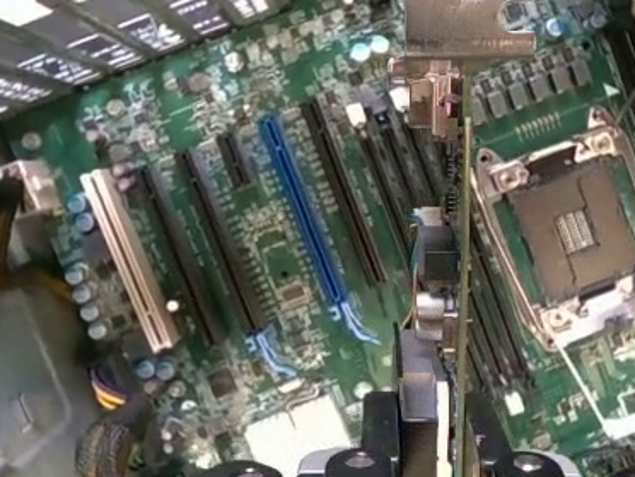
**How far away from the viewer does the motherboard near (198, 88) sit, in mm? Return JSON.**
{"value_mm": 311}

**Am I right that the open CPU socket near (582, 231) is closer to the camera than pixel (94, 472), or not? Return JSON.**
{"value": false}

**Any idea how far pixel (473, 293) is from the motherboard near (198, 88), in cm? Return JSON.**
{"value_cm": 15.8}

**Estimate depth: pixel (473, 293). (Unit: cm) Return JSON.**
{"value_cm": 31.0}

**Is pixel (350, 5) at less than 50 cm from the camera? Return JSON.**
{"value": true}

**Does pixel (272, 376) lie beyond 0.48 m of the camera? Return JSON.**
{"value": false}

